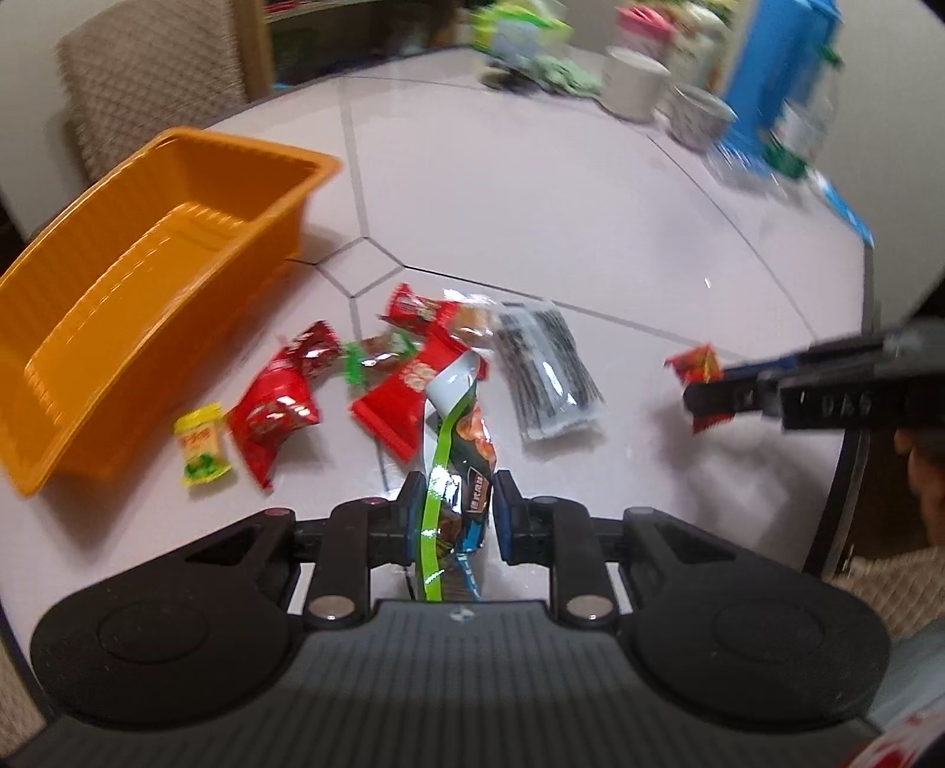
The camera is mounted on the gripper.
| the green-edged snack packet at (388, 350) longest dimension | 0.04 m |
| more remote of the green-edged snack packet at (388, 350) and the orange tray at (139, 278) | the orange tray |
